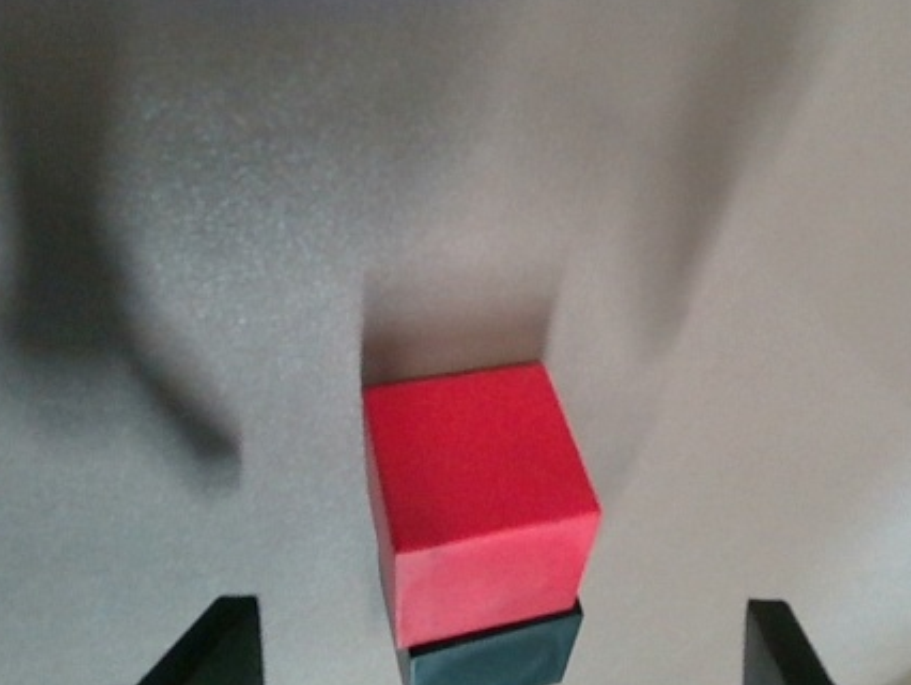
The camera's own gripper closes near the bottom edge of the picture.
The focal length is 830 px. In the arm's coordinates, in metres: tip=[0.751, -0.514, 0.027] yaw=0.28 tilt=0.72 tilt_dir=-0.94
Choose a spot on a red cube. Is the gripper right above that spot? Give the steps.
Red cube: at (482, 493)
Where the gripper would land: (506, 654)
Error right in the image ~ 0.000 m
Error up in the image ~ 0.048 m
Image right, in the arm's axes = (cos(yaw), sin(yaw)) = (cos(0.28), sin(0.28)) = (0.961, 0.276)
Image up, in the arm's axes = (-sin(yaw), cos(yaw)) = (-0.276, 0.961)
Move = error right * image right + error up * image up = 0.000 * (0.961, 0.276) + 0.048 * (-0.276, 0.961) = (-0.013, 0.046) m
New position = tip + move = (0.751, -0.514) + (-0.013, 0.046) = (0.738, -0.468) m
Distance to move = sqrt((-0.013)**2 + 0.046**2) = 0.048 m
Lined up (within 0.02 m)? 0.048 >= 0.02, so no
